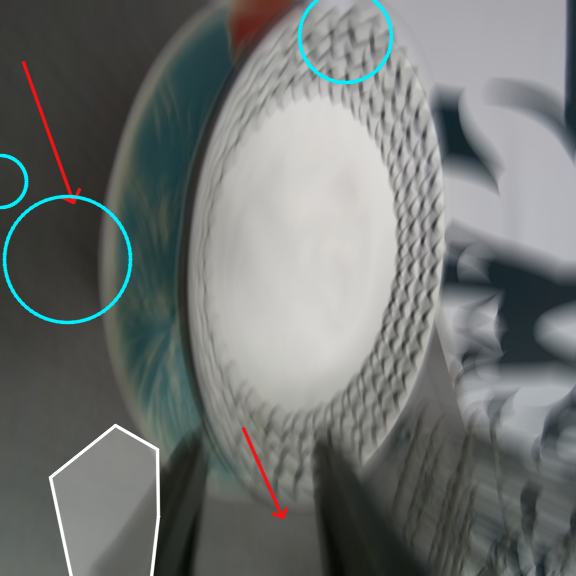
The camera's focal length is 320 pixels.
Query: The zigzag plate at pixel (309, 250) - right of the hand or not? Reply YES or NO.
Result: YES
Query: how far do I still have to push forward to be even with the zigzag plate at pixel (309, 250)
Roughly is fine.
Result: The zigzag plate at pixel (309, 250): 11 centimetres.
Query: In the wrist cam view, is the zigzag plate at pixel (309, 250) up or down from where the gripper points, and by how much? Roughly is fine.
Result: Approximately 2 centimetres up.
